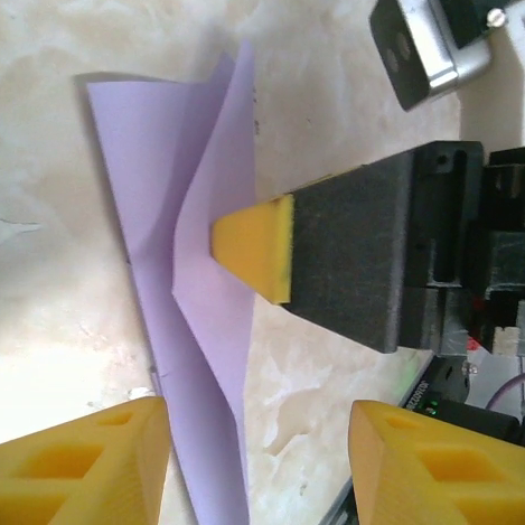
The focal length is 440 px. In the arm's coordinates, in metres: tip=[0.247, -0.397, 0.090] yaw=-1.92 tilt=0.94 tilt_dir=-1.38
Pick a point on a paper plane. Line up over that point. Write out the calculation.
Paper plane: at (179, 211)
Spot straight below the gripper: (86, 360)
Offset right in the image: about 0.036 m
Offset up in the image: about 0.050 m
Image right, in the arm's axes = (cos(yaw), sin(yaw)) = (cos(-1.92), sin(-1.92)) = (-0.342, -0.940)
Image up, in the arm's axes = (-sin(yaw), cos(yaw)) = (0.940, -0.342)
Move = offset right * image right + offset up * image up = 0.036 * (-0.342, -0.940) + 0.050 * (0.940, -0.342) = (0.035, -0.051) m
Goal = tip + move = (0.247, -0.397) + (0.035, -0.051) = (0.282, -0.448) m
Distance to move = sqrt(0.035^2 + (-0.051)^2) = 0.062 m
Lined up before the move (within 0.02 m)? 0.062 >= 0.02, so no
